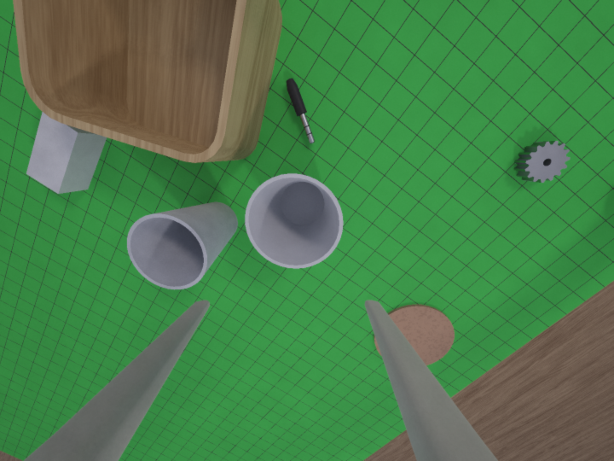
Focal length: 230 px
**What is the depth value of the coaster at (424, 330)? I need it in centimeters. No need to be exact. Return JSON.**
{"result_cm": 31}

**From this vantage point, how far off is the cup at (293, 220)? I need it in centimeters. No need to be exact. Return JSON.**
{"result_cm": 27}

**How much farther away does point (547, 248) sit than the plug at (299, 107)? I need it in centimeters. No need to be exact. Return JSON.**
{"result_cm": 4}

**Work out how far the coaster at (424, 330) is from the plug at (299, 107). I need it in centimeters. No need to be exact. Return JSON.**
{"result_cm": 31}

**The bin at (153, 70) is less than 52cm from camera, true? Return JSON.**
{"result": true}

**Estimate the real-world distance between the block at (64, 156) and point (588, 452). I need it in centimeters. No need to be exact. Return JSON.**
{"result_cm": 305}

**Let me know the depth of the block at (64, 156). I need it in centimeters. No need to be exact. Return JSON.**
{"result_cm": 24}

